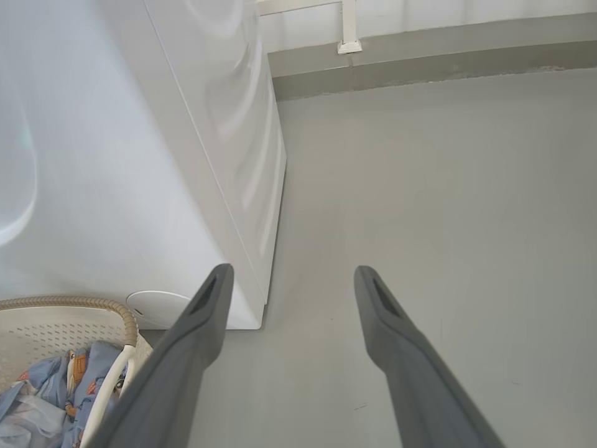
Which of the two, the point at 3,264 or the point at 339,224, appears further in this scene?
the point at 339,224

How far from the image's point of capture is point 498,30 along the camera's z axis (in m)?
0.864

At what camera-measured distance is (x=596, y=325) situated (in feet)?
1.202

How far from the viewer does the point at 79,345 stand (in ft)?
1.322

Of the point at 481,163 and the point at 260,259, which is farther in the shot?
the point at 481,163

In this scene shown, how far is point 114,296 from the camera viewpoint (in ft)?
1.165

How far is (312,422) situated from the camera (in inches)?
13.39

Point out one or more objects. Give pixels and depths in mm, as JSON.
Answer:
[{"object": "washing machine", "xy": [134, 155], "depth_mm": 210}]

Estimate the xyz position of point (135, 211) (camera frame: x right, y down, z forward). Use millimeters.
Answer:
(-135, -10, 250)

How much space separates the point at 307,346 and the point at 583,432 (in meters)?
0.289

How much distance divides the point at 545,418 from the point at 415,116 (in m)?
0.618

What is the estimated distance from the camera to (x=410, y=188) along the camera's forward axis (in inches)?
22.57

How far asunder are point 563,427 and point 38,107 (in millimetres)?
523

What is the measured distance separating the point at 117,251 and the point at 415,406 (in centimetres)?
30.2

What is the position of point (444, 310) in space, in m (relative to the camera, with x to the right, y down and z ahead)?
(0.186, 0.111, 0.407)

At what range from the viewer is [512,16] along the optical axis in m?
0.912

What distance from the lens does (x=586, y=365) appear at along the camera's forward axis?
34.0 centimetres

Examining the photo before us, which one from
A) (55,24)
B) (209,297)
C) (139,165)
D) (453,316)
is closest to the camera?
(209,297)
